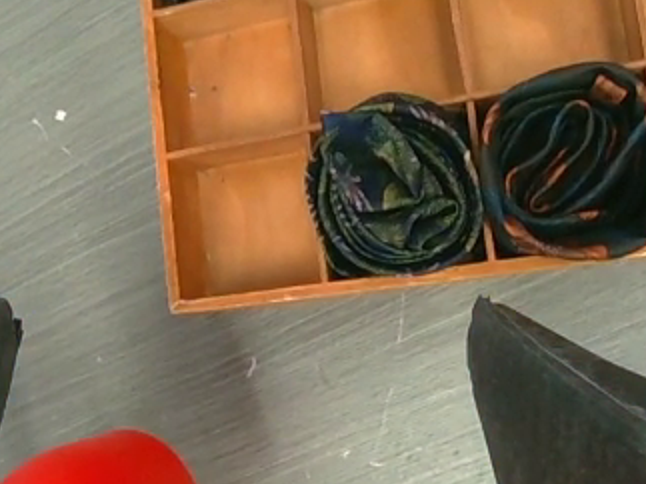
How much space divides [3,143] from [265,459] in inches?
10.74

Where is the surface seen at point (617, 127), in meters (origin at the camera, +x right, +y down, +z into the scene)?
(0.133, -0.053, 0.370)

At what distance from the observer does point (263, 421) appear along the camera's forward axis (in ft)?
1.503

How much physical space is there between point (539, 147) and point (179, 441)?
0.872 ft

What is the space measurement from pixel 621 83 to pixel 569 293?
0.116 metres

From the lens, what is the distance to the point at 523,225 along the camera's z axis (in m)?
0.359

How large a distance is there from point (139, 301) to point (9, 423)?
123 mm

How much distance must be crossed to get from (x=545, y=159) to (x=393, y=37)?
0.417ft

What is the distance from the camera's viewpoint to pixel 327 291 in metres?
0.404

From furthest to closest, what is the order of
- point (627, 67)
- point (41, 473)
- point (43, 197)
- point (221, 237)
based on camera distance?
point (43, 197) > point (221, 237) > point (627, 67) > point (41, 473)

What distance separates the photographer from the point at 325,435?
0.449 meters

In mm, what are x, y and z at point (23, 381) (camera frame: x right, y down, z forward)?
(-196, 91, 498)

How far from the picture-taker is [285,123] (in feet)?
1.528

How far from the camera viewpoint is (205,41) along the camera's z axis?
48.0 centimetres

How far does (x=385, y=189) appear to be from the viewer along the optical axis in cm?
39.6

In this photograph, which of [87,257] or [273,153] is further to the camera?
[87,257]

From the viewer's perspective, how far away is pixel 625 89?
0.364m

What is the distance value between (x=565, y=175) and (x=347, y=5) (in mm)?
168

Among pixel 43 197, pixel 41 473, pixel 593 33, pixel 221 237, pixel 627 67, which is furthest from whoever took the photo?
pixel 43 197

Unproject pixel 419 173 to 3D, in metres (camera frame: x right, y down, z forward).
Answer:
(0.045, -0.033, 0.380)

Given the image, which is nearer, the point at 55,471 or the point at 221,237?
the point at 55,471

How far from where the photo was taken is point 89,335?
489mm

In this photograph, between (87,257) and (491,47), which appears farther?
(87,257)
